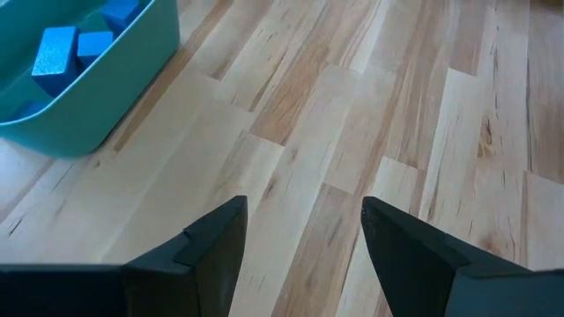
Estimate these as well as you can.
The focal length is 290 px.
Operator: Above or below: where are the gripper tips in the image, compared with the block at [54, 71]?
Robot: below
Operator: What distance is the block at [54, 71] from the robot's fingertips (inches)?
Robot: 10.4 in
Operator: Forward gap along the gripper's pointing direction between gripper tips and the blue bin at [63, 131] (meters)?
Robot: 0.100 m
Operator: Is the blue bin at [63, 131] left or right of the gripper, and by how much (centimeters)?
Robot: left by 16.8 cm
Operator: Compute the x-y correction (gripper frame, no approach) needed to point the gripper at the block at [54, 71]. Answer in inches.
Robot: left by 8.2 in, up by 1.8 in
